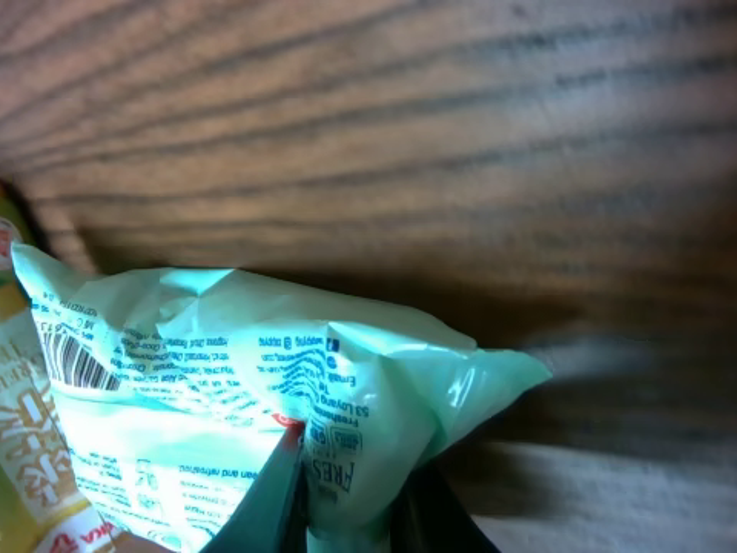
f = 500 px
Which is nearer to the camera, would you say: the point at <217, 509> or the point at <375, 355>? the point at <375, 355>
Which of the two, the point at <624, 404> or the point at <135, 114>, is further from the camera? the point at <135, 114>
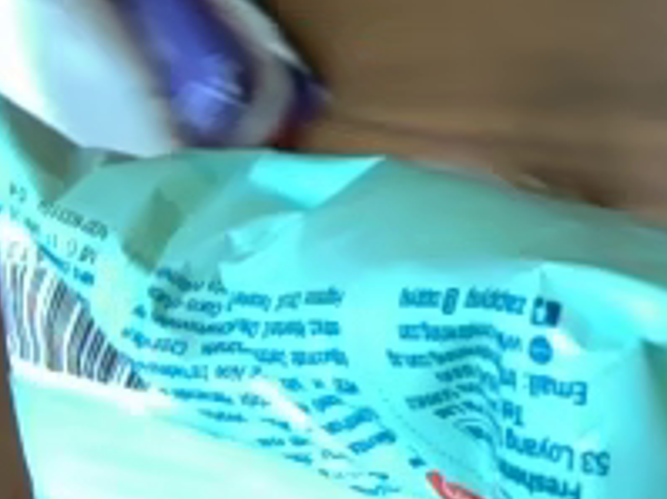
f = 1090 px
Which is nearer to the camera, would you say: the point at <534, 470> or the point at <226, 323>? the point at <534, 470>
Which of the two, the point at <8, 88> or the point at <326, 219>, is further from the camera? the point at <8, 88>
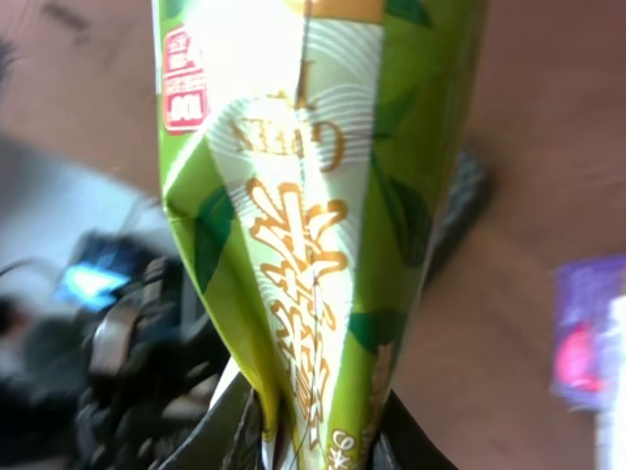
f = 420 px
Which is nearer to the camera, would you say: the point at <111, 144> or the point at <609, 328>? the point at <609, 328>
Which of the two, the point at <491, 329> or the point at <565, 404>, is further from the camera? the point at <491, 329>
